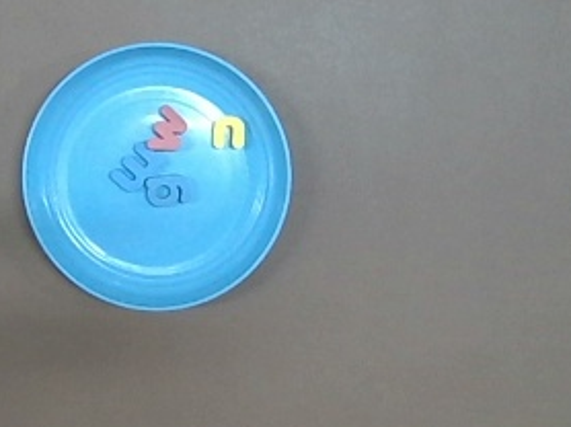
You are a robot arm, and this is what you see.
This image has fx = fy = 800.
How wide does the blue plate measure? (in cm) 19.7 cm.
